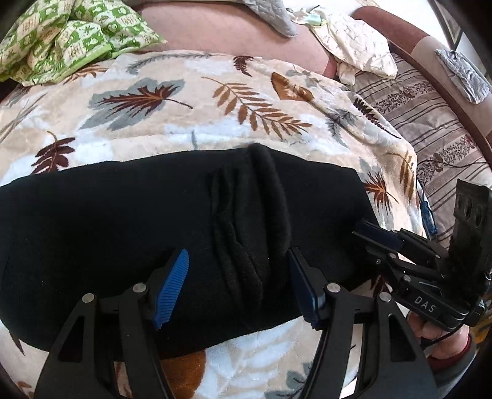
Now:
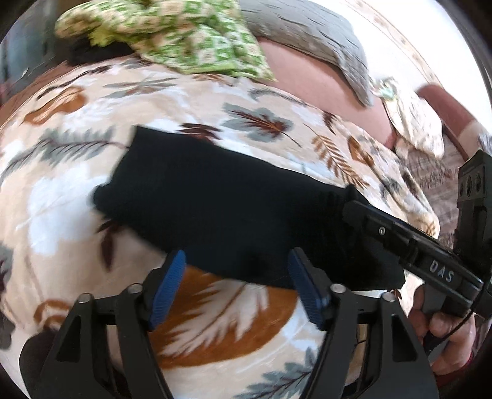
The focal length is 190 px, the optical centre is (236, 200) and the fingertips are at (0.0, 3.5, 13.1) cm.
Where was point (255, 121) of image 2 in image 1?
[128, 101]
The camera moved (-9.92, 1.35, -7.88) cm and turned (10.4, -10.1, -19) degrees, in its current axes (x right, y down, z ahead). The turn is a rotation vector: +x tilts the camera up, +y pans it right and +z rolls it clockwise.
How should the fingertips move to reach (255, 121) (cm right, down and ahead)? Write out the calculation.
Same point in image 1: (128, 101)
Lens distortion: too large to triangulate
Depth by eye ≈ 32.1 cm
Right of the camera ≈ 3.5 cm
Down from the camera ≈ -14.3 cm
From the fingertips = (right, down, depth) − fingertips = (3.5, -14.3, 32.1) − (0.0, 3.5, 13.1) = (3.5, -17.8, 19.0) cm
Between the fingers? no
